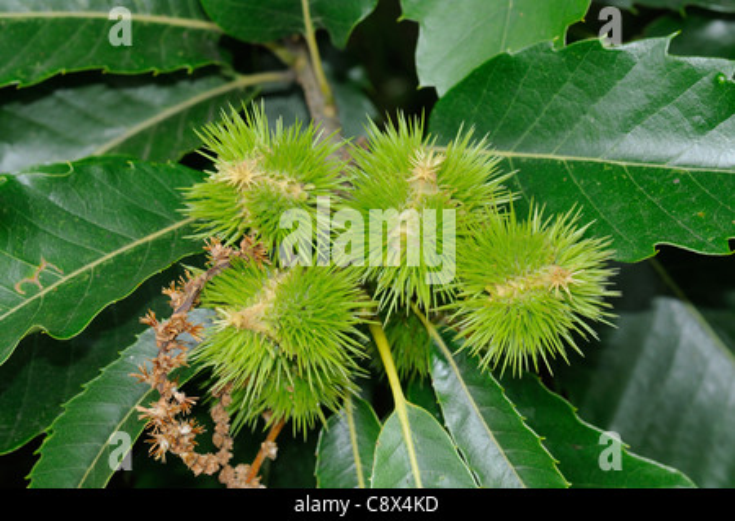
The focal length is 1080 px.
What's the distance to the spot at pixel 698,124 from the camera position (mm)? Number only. 307
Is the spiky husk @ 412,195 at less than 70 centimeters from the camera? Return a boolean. True
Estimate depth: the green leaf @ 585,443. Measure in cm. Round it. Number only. 34
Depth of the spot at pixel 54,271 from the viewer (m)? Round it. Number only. 0.32
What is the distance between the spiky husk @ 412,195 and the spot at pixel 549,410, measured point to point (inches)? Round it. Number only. 4
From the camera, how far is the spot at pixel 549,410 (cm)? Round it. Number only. 34
